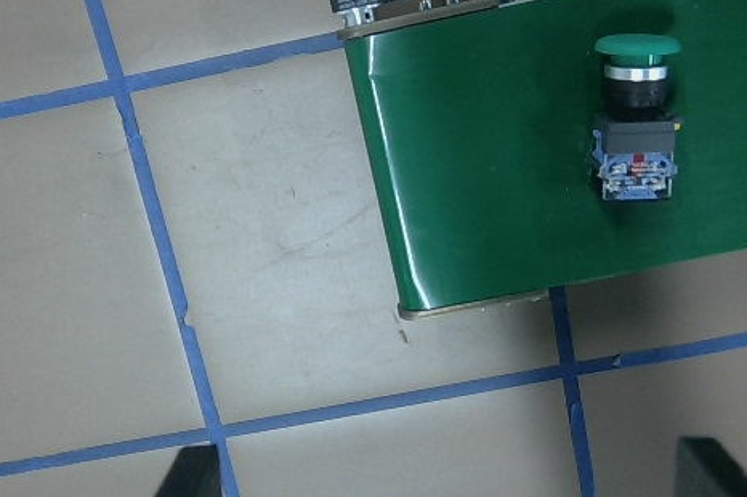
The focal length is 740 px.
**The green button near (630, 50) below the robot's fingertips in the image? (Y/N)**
N.

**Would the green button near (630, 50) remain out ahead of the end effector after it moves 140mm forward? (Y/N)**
Y

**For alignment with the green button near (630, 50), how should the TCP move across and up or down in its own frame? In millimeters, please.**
Shift 103mm to the right and 101mm up.

